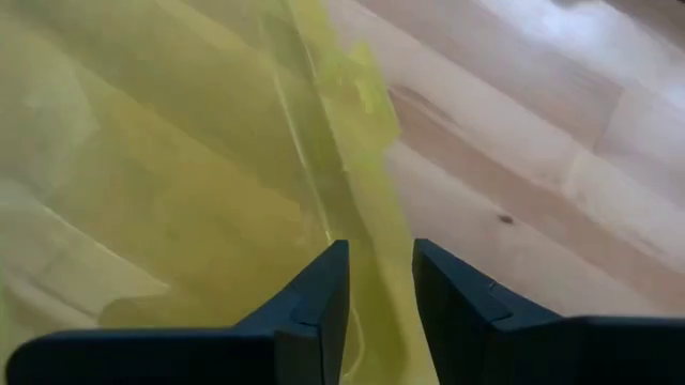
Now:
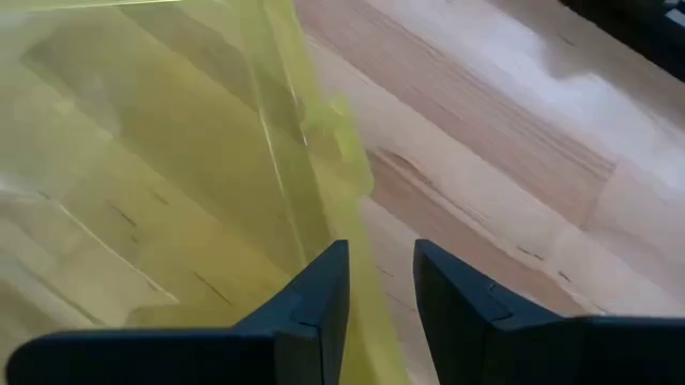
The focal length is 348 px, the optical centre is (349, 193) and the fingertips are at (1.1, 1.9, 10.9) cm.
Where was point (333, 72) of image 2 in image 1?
[343, 11]
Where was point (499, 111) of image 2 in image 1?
[508, 42]
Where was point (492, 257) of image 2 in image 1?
[510, 183]
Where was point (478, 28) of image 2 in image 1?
out of view
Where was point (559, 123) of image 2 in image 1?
[566, 50]
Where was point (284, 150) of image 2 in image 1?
[296, 93]
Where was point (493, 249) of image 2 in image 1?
[510, 175]
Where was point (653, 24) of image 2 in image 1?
out of view
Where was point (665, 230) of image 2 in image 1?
[676, 148]
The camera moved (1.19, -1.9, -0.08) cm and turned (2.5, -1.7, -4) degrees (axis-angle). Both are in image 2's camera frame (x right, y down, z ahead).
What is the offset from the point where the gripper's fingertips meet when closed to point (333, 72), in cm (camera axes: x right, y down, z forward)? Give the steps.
Same point in image 1: (343, 11)
Lens distortion: small
Without the rotation = (343, 11) rotated by (-2.5, 1.7, 4) degrees = (365, 30)
Disparity in y = 30 - 72 = -42 px
Pixels from centre = 30 - 193 = -163 px
Depth = (focal length * move down - pixels from centre * move ahead) / disparity = (348 * (-1.9) - (-163) * (-0.08)) / (-42) = (-661.2 - 13.04) / (-42) = -674.24 / (-42) = 16.1 cm
Right of the camera = (x - centre x) * depth / focal length = (333 - 349) * 16.1 / 348 = -0.7 cm
Down from the camera = (y - centre y) * depth / focal length = (72 - 193) * 16.1 / 348 = -5.6 cm
Offset = (right, down, depth) - fingertips = (-0.7, -5.6, 16.1) - (1.1, 1.9, 10.9) = (-1.8, -7.5, 5.2) cm
Between the fingers? no
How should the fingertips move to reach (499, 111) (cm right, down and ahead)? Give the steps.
Same point in image 1: (508, 42)
Lens distortion: small
Without the rotation = (508, 42) rotated by (-2.5, 1.7, 4) degrees = (527, 69)
Disparity in y = 69 - 111 = -42 px
Pixels from centre = 69 - 193 = -124 px
Depth = (focal length * move down - pixels from centre * move ahead) / disparity = (348 * (-1.9) - (-124) * (-0.08)) / (-42) = (-661.2 - 9.92) / (-42) = -671.12 / (-42) = 16.0 cm
Right of the camera = (x - centre x) * depth / focal length = (499 - 349) * 16.0 / 348 = 6.9 cm
Down from the camera = (y - centre y) * depth / focal length = (111 - 193) * 16.0 / 348 = -3.8 cm
Offset = (right, down, depth) - fingertips = (6.9, -3.8, 16.0) - (1.1, 1.9, 10.9) = (5.8, -5.7, 5.1) cm
Between the fingers? no
